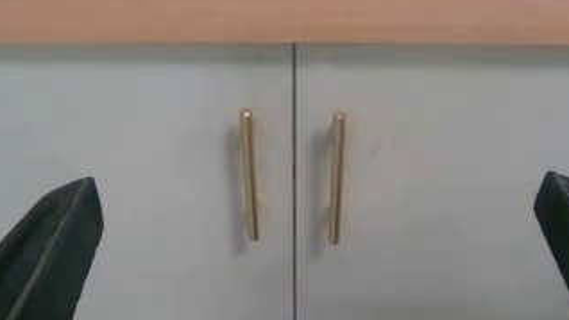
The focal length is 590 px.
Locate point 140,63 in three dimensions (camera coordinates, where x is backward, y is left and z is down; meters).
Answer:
(-0.529, 0.127, -0.084)

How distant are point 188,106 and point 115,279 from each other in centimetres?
26.7

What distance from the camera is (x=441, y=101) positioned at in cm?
53.8

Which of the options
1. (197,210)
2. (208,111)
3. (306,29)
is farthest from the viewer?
(197,210)

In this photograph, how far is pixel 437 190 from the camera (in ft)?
1.966

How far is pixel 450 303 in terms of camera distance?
697 mm

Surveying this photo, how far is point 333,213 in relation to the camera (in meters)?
0.593

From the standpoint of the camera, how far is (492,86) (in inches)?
20.73

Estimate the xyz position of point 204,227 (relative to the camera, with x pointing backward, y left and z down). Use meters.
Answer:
(-0.643, 0.088, 0.075)

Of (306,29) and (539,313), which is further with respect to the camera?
(539,313)

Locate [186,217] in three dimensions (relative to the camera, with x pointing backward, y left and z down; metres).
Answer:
(-0.633, 0.106, 0.062)

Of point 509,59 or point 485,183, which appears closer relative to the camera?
point 509,59

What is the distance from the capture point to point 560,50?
50.4 centimetres

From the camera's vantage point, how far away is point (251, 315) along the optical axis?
0.728 metres

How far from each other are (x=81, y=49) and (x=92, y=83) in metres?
0.033

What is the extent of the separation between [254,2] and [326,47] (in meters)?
0.077

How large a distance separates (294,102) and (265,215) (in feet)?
0.466

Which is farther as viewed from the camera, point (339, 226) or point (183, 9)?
point (339, 226)

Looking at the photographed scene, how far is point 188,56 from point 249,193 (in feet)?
0.471

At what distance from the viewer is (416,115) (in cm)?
54.8

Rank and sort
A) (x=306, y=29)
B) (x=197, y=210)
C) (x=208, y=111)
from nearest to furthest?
1. (x=306, y=29)
2. (x=208, y=111)
3. (x=197, y=210)

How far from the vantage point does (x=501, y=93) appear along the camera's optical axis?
531 millimetres

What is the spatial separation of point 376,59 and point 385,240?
0.710ft
